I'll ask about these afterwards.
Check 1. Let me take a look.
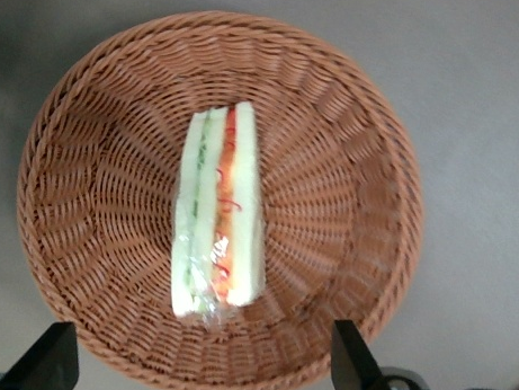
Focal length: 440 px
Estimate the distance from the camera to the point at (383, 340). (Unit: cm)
39.8
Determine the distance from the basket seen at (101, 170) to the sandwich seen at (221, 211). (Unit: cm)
13.5
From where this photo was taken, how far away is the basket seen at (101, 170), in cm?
35.3
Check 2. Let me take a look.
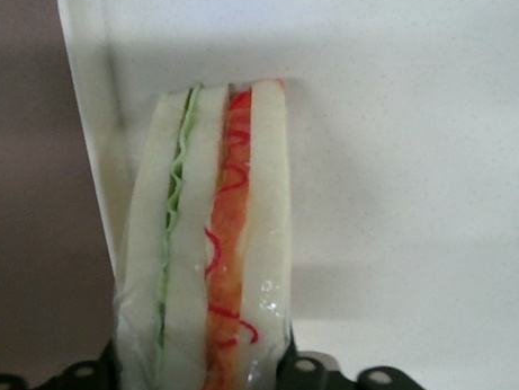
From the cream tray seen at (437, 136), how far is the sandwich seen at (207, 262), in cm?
10.4
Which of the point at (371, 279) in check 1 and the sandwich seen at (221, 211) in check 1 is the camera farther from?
point at (371, 279) in check 1
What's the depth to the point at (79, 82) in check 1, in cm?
29.3
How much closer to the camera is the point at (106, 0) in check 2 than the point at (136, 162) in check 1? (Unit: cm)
19.3
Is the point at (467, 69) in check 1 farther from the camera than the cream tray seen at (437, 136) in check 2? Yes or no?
Yes.
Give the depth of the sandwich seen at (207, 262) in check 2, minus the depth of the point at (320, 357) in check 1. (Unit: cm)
-22.2
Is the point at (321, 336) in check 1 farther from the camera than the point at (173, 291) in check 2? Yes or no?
Yes.
